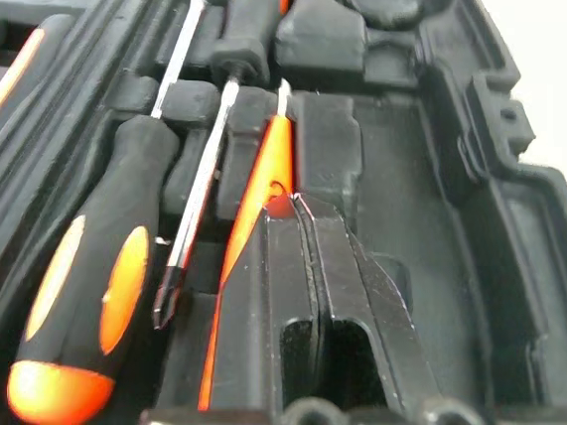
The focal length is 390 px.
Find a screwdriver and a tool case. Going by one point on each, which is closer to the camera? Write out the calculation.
Screwdriver: at (75, 341), depth ~ 8.0 cm
Tool case: at (439, 286), depth ~ 10.7 cm
Comparison: 8.0 < 10.7
Closer to the camera: screwdriver
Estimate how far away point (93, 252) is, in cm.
9.0
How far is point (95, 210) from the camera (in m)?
0.10
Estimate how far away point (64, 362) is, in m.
0.08
